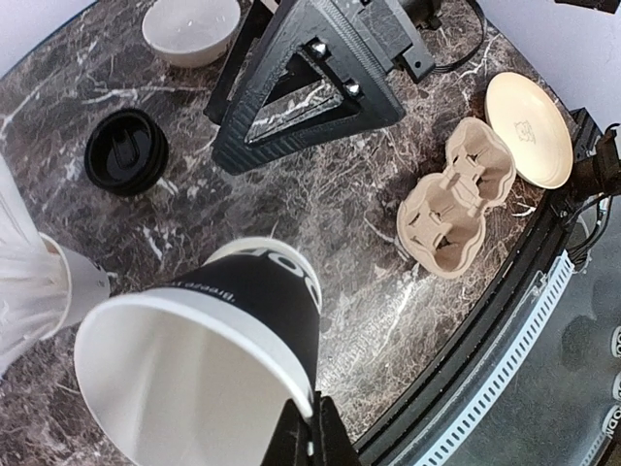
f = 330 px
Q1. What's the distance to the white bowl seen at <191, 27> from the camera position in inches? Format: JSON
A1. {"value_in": 13.9}

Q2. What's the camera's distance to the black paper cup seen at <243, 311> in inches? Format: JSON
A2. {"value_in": 3.6}

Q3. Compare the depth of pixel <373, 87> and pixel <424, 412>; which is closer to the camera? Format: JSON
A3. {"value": "pixel <373, 87>"}

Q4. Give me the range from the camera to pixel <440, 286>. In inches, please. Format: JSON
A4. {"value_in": 14.7}

